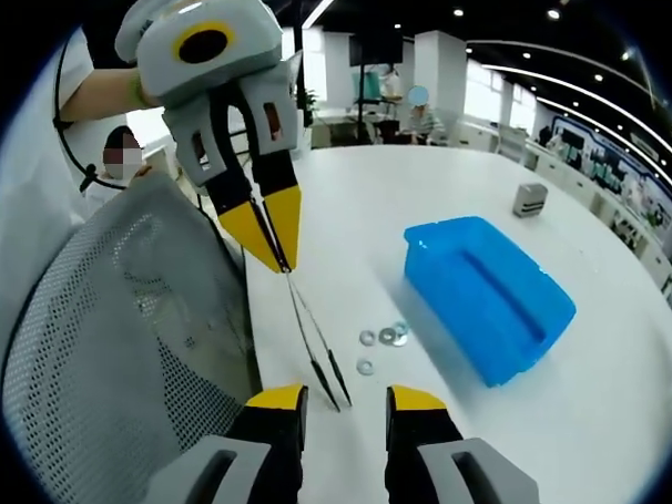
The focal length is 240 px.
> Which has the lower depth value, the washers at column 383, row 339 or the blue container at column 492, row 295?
The washers
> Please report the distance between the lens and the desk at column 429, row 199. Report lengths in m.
0.398 meters
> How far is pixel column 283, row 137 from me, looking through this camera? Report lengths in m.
0.115 meters
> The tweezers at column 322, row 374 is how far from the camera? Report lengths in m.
0.161 meters
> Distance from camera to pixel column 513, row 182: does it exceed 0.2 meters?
Yes
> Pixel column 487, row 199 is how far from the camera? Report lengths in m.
0.421 meters
